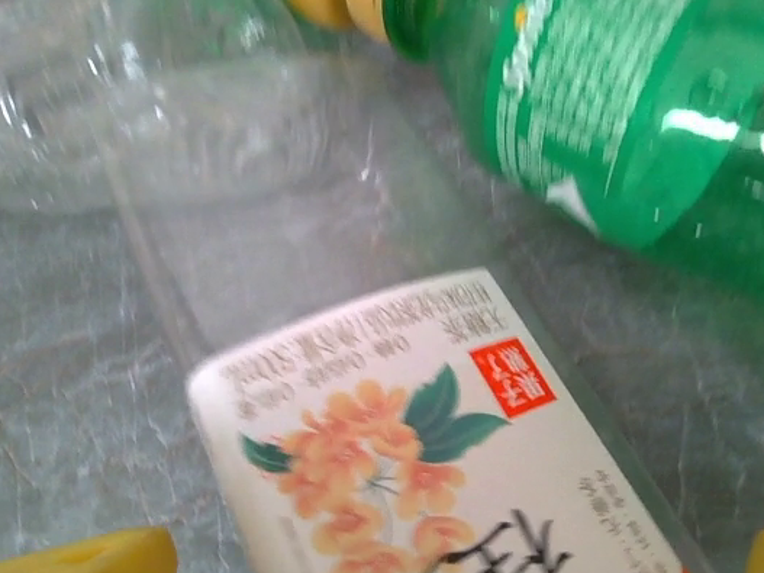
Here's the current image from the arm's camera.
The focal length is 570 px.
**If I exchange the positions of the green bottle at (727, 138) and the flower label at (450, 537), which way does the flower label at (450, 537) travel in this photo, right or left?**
right

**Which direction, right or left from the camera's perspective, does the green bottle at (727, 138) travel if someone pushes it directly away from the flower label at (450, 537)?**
right

